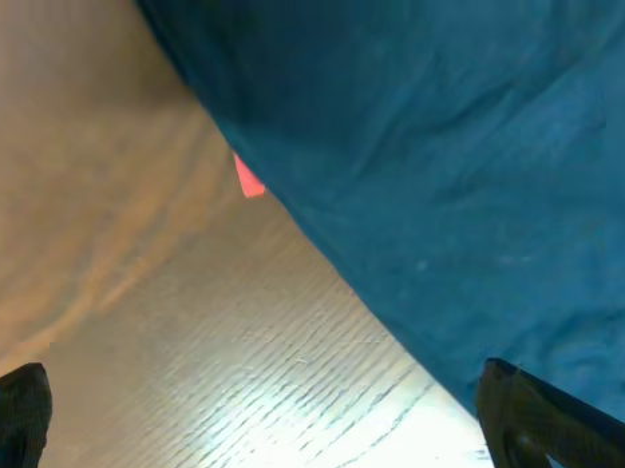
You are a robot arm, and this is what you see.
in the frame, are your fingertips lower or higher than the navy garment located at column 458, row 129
lower
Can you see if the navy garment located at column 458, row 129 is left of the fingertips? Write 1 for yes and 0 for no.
0
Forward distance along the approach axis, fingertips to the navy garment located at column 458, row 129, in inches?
7
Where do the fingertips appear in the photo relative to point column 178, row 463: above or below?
above
